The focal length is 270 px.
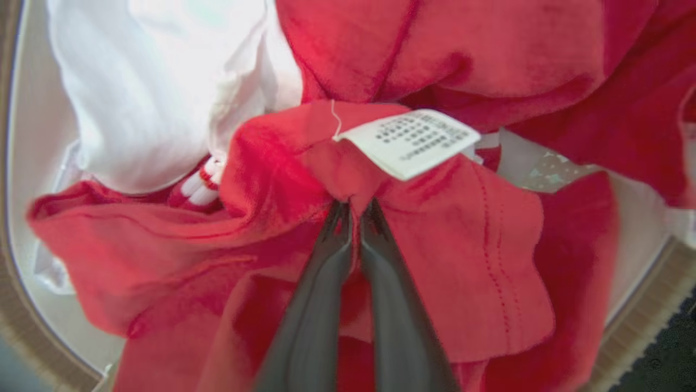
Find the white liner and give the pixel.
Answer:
[40,123]

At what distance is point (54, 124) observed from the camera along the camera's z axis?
0.723 feet

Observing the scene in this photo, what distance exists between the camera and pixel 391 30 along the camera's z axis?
0.10 m

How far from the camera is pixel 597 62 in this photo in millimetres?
91

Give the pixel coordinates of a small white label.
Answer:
(410, 142)

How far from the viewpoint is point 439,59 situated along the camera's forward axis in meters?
0.10

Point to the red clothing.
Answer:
(461, 245)
